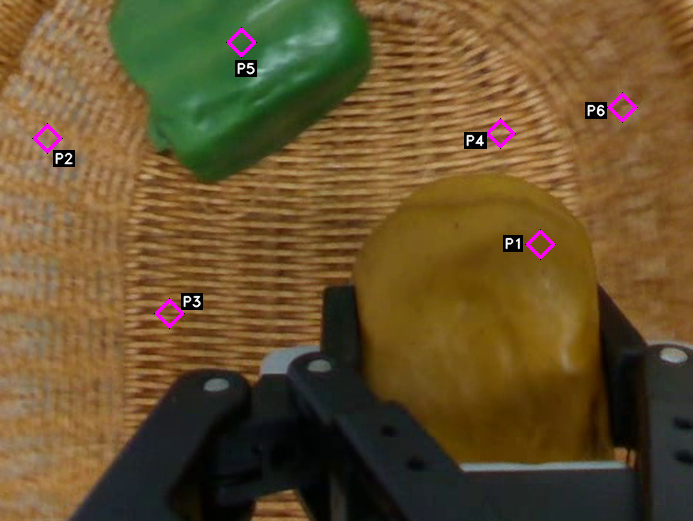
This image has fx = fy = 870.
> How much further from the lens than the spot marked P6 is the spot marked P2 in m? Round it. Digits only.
0.04
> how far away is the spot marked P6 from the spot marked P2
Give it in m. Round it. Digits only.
0.20
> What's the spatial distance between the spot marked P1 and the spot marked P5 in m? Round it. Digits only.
0.14
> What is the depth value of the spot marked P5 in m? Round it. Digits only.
0.27
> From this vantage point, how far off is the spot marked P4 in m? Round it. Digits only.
0.31
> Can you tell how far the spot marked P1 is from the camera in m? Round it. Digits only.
0.17
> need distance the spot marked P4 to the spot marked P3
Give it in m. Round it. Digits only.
0.14
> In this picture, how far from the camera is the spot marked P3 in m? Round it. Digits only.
0.33
